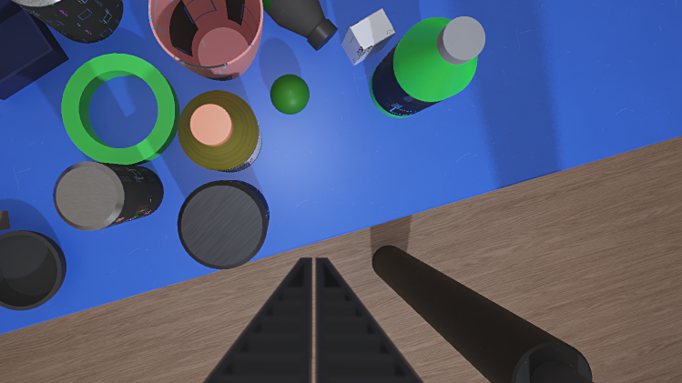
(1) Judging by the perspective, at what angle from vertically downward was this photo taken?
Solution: 8°.
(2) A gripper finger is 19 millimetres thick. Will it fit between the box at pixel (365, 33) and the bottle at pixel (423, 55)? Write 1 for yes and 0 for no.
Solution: 0
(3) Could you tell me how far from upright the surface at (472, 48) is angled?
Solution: 90°.
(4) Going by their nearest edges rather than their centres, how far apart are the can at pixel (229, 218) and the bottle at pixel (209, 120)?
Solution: 8 millimetres.
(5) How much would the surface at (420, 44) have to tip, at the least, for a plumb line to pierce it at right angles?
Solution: 61°.
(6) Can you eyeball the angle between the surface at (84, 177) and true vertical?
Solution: 90°.
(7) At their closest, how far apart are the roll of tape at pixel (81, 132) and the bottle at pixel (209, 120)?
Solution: 21 millimetres.
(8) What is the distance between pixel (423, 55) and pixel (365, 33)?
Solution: 99 millimetres.
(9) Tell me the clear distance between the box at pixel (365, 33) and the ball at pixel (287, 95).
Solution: 55 millimetres.
